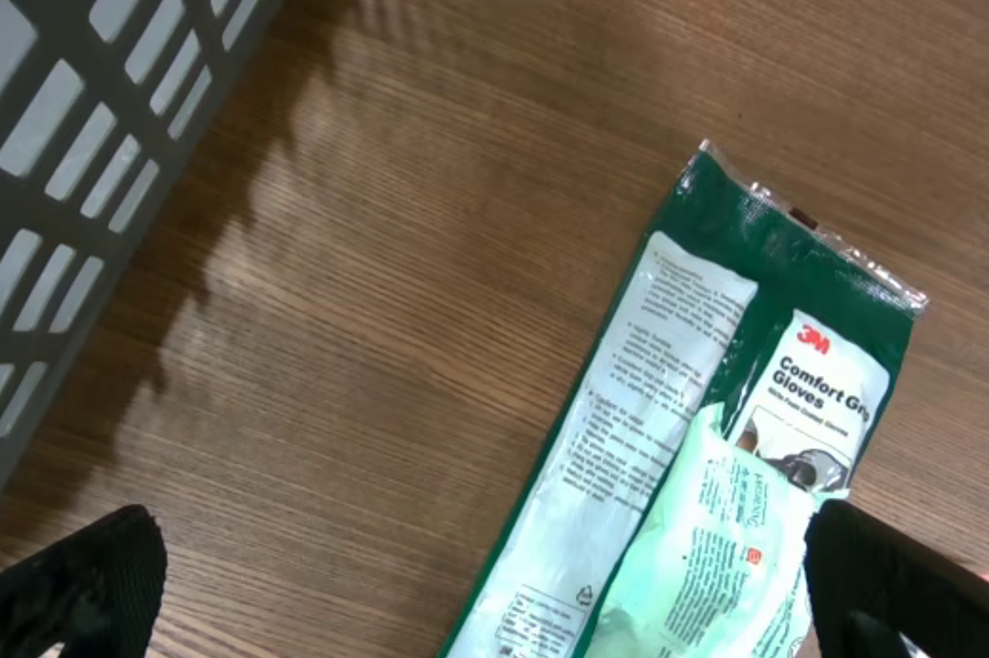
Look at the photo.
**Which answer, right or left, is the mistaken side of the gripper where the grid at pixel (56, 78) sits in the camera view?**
Right

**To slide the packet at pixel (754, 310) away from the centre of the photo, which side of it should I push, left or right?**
Left

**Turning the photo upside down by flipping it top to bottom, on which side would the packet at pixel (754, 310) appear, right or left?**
Right

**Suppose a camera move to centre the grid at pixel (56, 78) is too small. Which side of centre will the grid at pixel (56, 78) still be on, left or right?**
Left

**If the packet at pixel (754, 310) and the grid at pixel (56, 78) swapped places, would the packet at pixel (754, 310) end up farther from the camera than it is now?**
No

